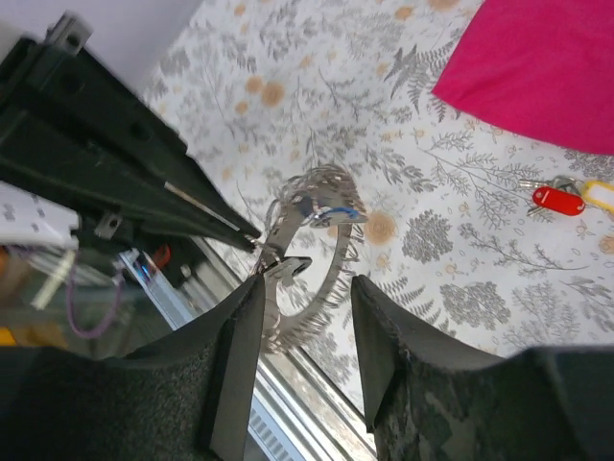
Not the pixel distance, the real one: how far is pixel (567,150) from the table at (460,259)? approx. 162 mm
How far back from the lens is the table at (460,259)? approx. 426 mm
Let me know whether pixel (49,59) is farther from the camera than 70 mm. Return a boolean. true
Am I right that pixel (389,141) is closer to the camera than pixel (567,150), or not? Return a boolean. false
